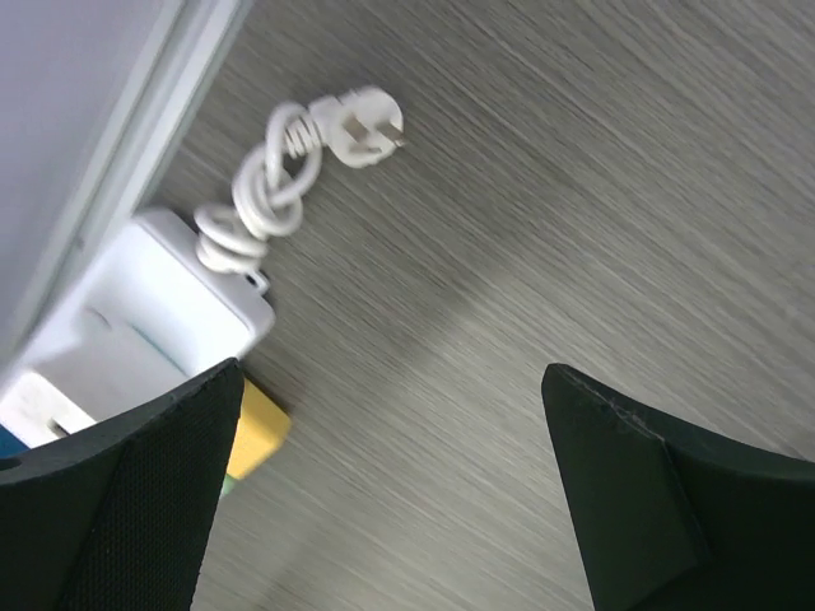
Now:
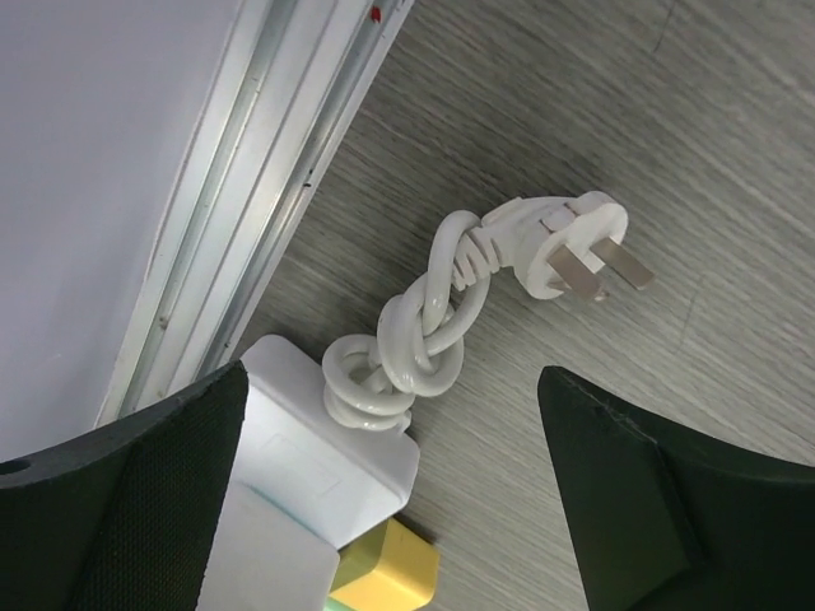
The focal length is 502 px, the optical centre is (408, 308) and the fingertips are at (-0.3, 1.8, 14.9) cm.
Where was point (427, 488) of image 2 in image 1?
[281, 356]
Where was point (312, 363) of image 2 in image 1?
[191, 231]
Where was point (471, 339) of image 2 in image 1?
[312, 216]
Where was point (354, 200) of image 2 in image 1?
[231, 104]
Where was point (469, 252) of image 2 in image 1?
[297, 128]
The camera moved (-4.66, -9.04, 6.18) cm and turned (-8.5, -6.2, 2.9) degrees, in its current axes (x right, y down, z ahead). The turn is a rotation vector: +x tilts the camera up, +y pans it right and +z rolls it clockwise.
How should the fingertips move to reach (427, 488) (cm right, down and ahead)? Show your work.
Match in image 1: (281, 356)
Lens distortion: small
Corrected for the turn = (281, 356) rotated by (8.5, 6.2, -2.9) degrees = (339, 286)
Parallax in y = 286 - 488 = -202 px
Pixels from centre = 286 - 308 = -22 px
Depth = (focal length · move down - pixels from centre · move ahead) / parallax = (502 · (-9.04) - (-22) · 6.18) / (-202) = (-4538.08 - (-135.96)) / (-202) = -4402.12 / (-202) = 21.8 cm
Right of the camera = (x - centre x) · depth / focal length = (427 - 408) · 21.8 / 502 = 0.8 cm
Down from the camera = (y - centre y) · depth / focal length = (488 - 308) · 21.8 / 502 = 7.8 cm
Offset = (right, down, depth) - fingertips = (0.8, 7.8, 21.8) - (-0.3, 1.8, 14.9) = (1.1, 6.0, 6.9) cm
Between the fingers? no
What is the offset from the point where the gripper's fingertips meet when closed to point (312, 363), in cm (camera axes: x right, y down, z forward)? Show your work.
Match in image 1: (191, 231)
Lens distortion: small
Corrected for the turn = (191, 231) rotated by (8.5, 6.2, -2.9) degrees = (242, 167)
Parallax in y = 167 - 363 = -196 px
Pixels from centre = 167 - 308 = -141 px
Depth = (focal length · move down - pixels from centre · move ahead) / parallax = (502 · (-9.04) - (-141) · 6.18) / (-196) = (-4538.08 - (-871.38)) / (-196) = -3666.7 / (-196) = 18.7 cm
Right of the camera = (x - centre x) · depth / focal length = (312 - 408) · 18.7 / 502 = -3.6 cm
Down from the camera = (y - centre y) · depth / focal length = (363 - 308) · 18.7 / 502 = 2.0 cm
Offset = (right, down, depth) - fingertips = (-3.6, 2.0, 18.7) - (-0.3, 1.8, 14.9) = (-3.3, 0.2, 3.8) cm
Between the fingers? no
